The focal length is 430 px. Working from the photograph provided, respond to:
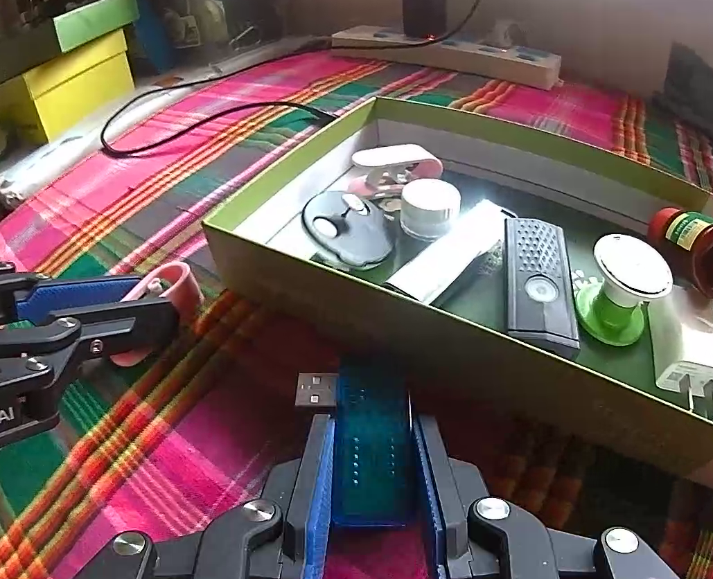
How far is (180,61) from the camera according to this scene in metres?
0.514

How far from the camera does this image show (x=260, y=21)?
52.1cm

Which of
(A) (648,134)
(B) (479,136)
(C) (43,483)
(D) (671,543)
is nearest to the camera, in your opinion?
(D) (671,543)

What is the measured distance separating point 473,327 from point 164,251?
16.5 cm

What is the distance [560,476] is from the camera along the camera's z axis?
11.5 centimetres

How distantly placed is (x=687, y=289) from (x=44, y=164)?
1.671 ft

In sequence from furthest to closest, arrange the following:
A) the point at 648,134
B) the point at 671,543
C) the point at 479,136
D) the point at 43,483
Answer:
1. the point at 648,134
2. the point at 479,136
3. the point at 43,483
4. the point at 671,543

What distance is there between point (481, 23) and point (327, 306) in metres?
0.472

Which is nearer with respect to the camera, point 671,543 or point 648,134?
point 671,543

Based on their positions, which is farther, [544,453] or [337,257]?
[337,257]

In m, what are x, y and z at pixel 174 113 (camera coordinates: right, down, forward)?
(-0.173, -0.169, 0.356)

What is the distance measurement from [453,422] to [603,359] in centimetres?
6.6

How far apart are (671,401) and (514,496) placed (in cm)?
7.6

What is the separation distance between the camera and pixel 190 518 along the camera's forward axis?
11.4 centimetres

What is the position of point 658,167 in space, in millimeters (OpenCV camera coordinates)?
(222, -95, 249)

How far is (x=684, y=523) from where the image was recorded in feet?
0.308

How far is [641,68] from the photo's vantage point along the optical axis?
13.93 inches

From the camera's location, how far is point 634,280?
128 millimetres

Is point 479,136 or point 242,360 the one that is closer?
point 242,360

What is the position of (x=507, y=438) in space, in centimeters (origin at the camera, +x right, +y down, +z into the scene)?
(4.9, 4.8, 12.6)

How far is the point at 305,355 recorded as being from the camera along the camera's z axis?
15.6 cm

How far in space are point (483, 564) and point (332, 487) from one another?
0.160ft

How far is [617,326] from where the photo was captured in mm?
145
